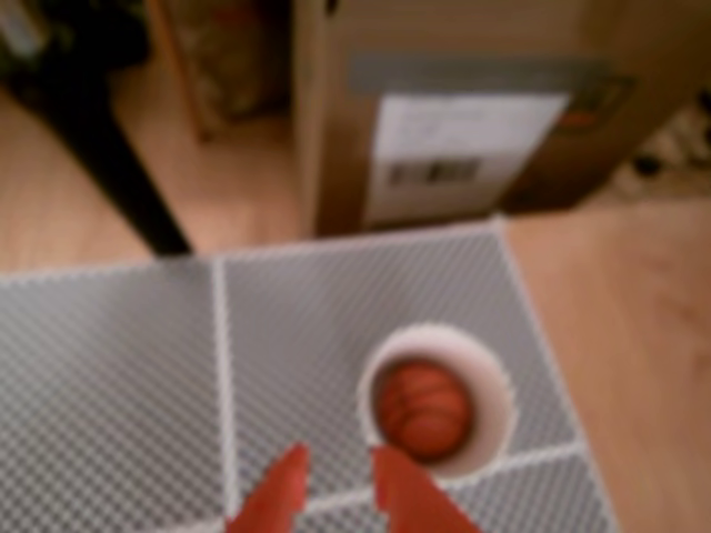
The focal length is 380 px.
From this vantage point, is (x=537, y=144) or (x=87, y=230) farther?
(x=87, y=230)

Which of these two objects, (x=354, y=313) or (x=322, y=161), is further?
(x=322, y=161)

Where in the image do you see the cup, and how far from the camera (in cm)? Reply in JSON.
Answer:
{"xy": [492, 371], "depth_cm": 23.9}

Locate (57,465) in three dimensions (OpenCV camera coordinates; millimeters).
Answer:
(-206, 135, 265)

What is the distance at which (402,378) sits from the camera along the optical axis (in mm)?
270

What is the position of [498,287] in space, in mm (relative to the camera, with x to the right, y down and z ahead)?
(137, 14, 366)

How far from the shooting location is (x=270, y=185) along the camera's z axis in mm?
914

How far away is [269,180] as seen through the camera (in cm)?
91.9

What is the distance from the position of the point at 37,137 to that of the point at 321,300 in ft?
3.227

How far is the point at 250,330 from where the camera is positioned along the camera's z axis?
1.043 feet

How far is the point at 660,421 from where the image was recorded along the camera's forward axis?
0.343 metres

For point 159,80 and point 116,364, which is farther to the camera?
point 159,80

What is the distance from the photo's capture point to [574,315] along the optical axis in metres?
0.368

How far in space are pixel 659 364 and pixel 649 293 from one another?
7.2cm

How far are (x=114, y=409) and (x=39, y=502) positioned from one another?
0.074m

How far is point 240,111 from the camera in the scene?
38.23 inches

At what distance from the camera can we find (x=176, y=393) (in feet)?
0.960

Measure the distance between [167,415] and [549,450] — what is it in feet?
0.996
